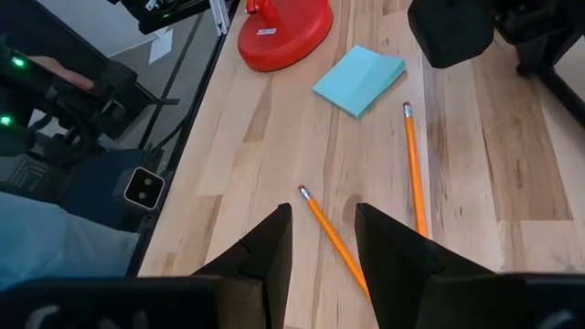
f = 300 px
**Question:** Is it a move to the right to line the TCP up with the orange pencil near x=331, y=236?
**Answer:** Yes

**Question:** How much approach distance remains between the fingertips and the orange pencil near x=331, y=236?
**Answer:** 4.9 inches

